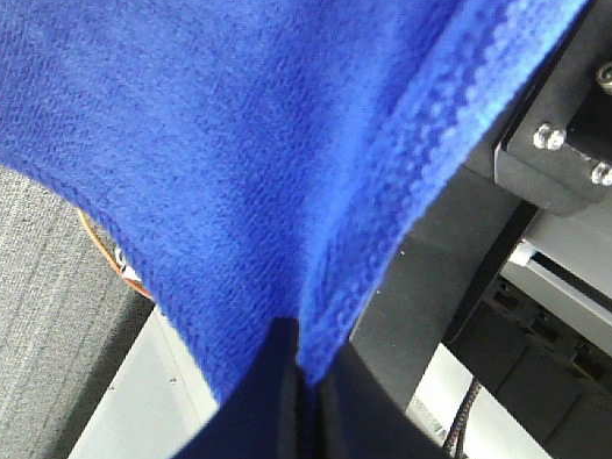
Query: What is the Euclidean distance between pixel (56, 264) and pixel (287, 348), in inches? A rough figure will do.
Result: 38 in.
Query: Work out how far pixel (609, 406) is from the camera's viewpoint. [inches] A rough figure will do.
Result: 10 in.
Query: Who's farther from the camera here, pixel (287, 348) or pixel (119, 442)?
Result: Pixel (119, 442).
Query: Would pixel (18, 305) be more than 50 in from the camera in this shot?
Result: No.
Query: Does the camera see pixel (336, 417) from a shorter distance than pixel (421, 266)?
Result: Yes.
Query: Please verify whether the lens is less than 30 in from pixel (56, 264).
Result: No.
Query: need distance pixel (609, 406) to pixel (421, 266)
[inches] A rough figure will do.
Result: 4 in.
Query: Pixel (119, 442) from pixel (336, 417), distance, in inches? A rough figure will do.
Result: 40 in.
